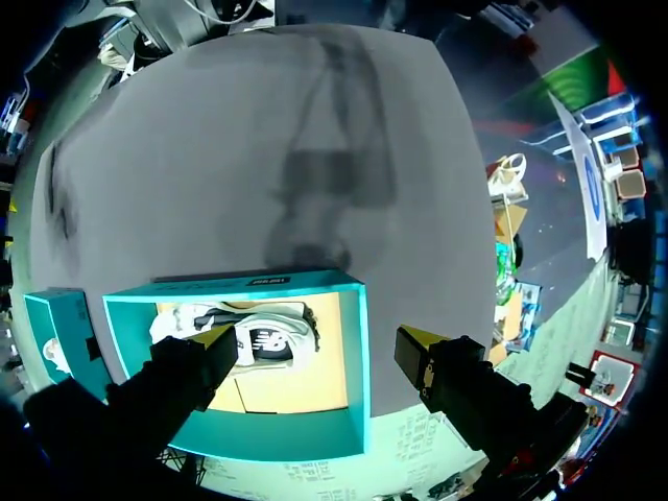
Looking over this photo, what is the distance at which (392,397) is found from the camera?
1.257ft

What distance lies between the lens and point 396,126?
374 mm

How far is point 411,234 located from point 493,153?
5.432 ft

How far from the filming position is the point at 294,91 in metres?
0.351

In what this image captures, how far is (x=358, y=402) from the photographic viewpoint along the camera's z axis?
0.876 feet

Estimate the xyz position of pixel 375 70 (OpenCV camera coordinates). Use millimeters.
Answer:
(109, -403, 366)

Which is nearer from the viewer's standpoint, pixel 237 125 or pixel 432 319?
pixel 237 125

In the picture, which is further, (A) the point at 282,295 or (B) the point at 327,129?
(B) the point at 327,129

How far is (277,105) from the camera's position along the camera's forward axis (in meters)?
0.348

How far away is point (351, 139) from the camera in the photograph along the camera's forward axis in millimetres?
365

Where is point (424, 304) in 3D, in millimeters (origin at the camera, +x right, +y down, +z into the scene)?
(187, 104, 386)

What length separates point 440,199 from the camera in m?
0.387

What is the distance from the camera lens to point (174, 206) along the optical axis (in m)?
0.334

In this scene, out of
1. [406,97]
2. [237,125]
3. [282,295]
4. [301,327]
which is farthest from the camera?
[406,97]

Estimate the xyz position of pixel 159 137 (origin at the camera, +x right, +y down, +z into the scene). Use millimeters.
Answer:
(-355, -239, 322)

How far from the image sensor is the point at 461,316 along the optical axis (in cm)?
39.8

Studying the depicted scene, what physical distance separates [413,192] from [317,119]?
0.224 metres

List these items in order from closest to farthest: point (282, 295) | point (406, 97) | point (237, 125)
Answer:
point (282, 295) → point (237, 125) → point (406, 97)

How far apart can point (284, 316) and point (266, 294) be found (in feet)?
0.287

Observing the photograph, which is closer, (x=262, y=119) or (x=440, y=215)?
(x=262, y=119)

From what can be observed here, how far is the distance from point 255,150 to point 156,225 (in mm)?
239

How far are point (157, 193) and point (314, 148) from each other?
0.318 metres

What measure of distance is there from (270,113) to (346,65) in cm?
21.1
